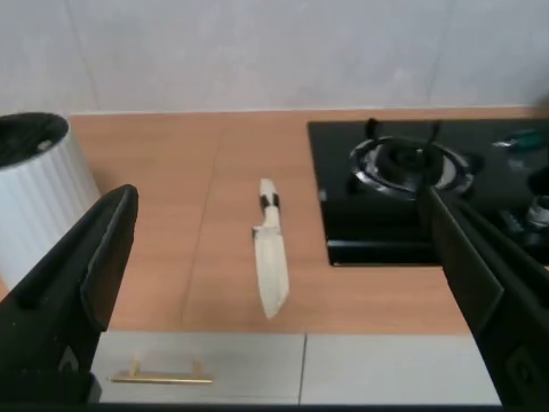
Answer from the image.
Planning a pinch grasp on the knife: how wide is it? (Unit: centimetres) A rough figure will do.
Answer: Approx. 4 cm
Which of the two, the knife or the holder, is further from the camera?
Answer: The knife
